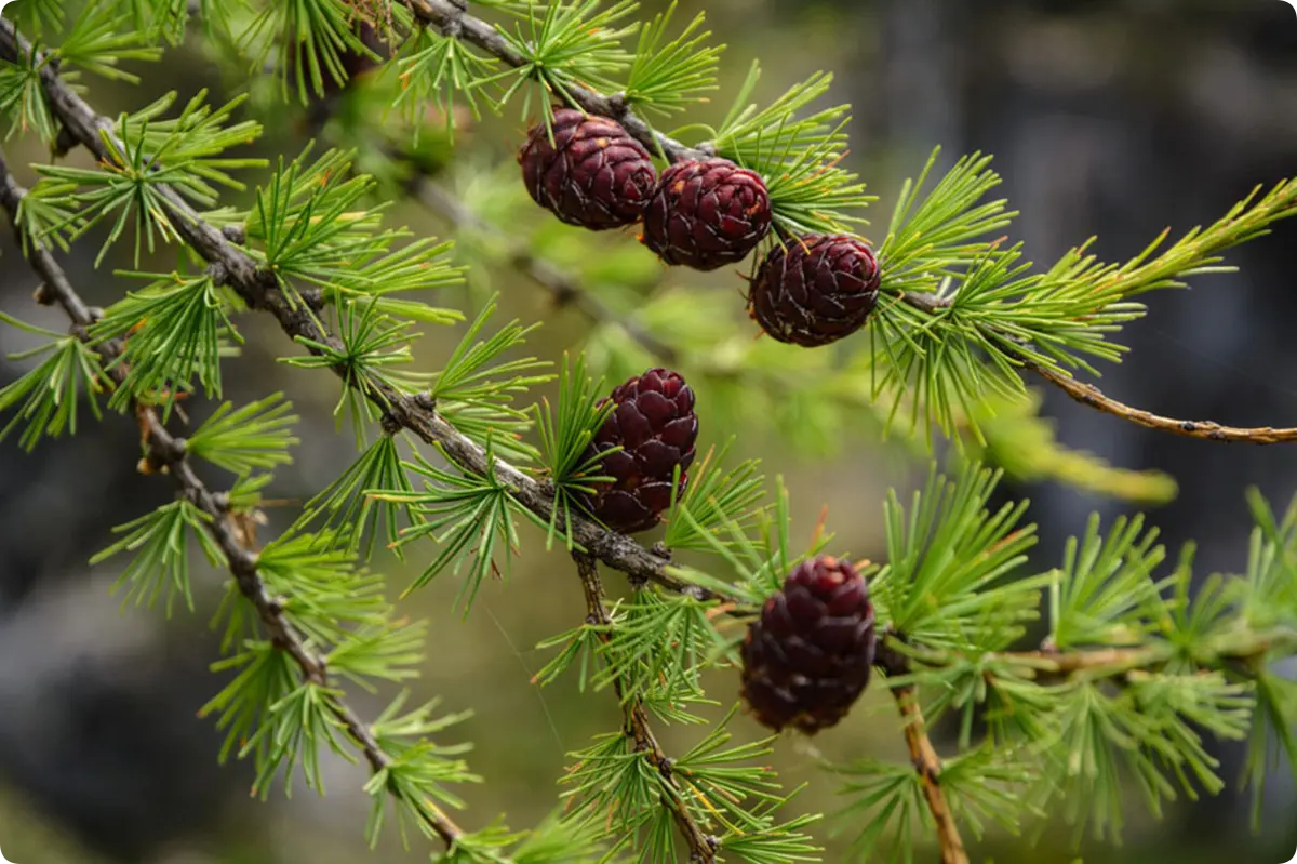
Q1. Between the brown stem at column 642, row 727 and the cone on branch at column 810, row 648, which is at greater depth?
A1. brown stem

Q2. Looking at this photo, what's the depth of pixel column 650, row 496? (Unit: centimetres)
A2. 22.1

Q3. I want the one farther from the camera, pixel column 408, row 0 or pixel column 1230, row 651.
A3. pixel column 408, row 0

Q4. Can you measure pixel column 665, row 508 to the brown stem at column 642, row 727? (Unit: centimetres)
A4. 4.2

Q5. What is the depth value of pixel column 665, row 508? (Unit: centimetres)
A5. 22.5

Q6. Please determine how far apart pixel column 408, row 0 and the cone on branch at column 810, row 648 are. (Unit: centimetres)
A6. 14.9

